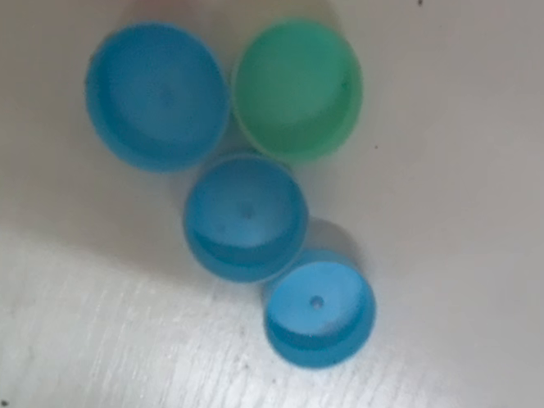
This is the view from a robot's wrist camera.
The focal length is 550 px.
Q1. Between the spot at pixel (x=419, y=112) and the spot at pixel (x=538, y=328), how far is it? Measure in cm. A rough figure will do.
A1. 7

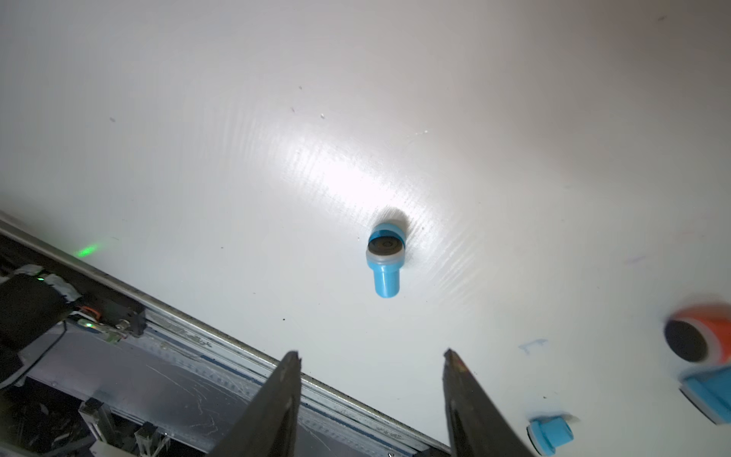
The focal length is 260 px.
Q2. Between the spot at pixel (x=518, y=331) and the spot at pixel (x=342, y=415), how far is it? Measure in cm. A rough figure will do.
A2. 28

